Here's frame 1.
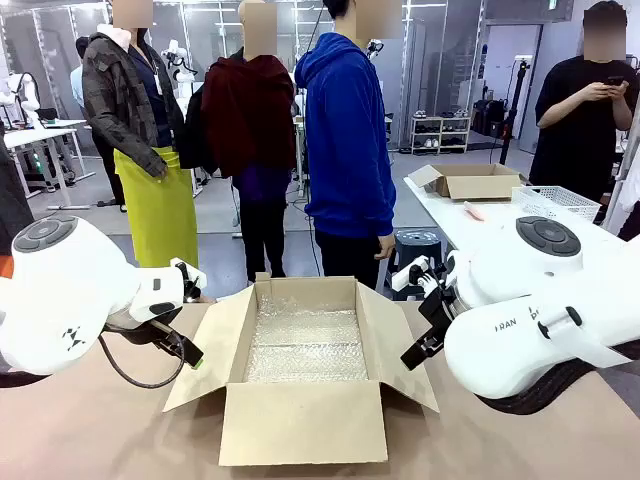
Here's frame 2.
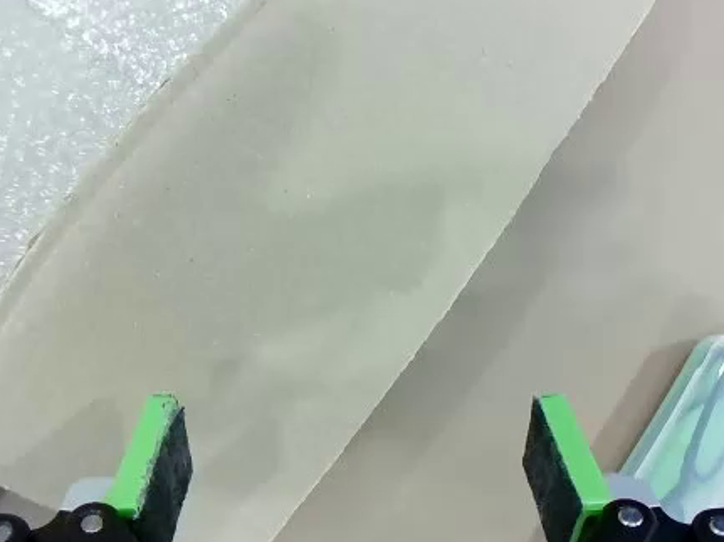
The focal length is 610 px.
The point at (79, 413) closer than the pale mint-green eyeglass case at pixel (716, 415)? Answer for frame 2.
Yes.
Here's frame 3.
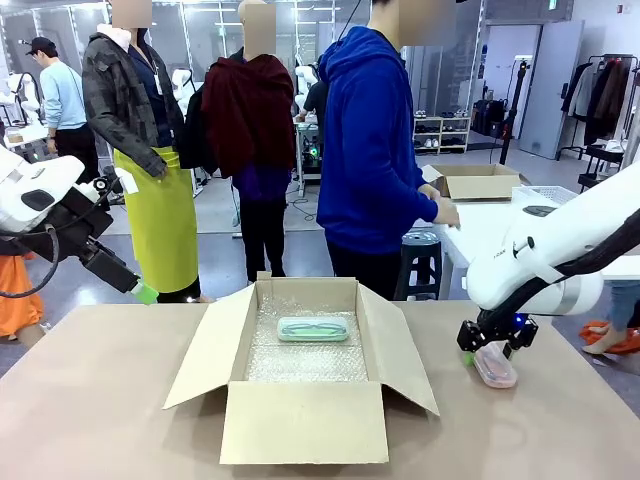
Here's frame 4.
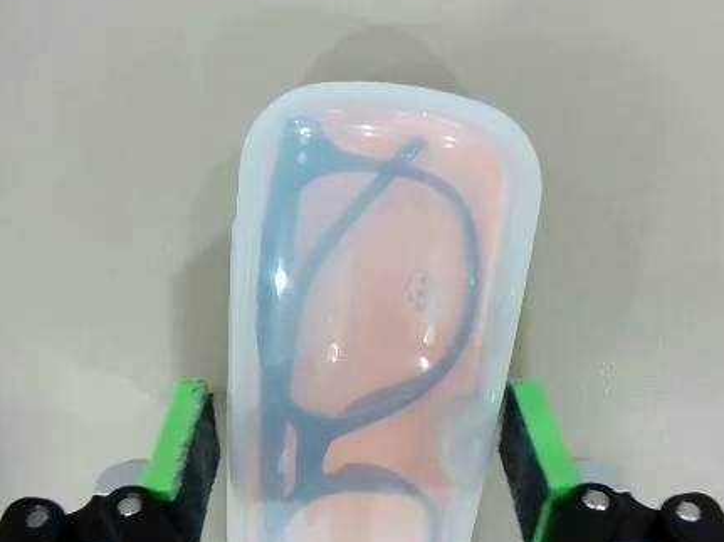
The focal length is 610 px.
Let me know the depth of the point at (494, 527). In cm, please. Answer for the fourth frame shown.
16.9 centimeters.
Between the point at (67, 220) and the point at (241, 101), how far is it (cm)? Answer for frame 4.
5.6 centimeters.
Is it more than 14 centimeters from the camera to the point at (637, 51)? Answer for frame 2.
Yes.
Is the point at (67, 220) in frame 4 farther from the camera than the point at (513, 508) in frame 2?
No.
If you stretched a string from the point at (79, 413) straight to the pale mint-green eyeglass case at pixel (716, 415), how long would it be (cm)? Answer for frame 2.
26.6 centimeters.
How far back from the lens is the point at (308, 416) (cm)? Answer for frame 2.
19.9 centimeters.
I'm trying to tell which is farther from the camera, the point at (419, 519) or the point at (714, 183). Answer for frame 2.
The point at (714, 183).
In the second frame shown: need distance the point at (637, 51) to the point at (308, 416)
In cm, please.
24.4 centimeters.
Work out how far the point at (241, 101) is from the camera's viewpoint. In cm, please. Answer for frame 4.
13.7 centimeters.
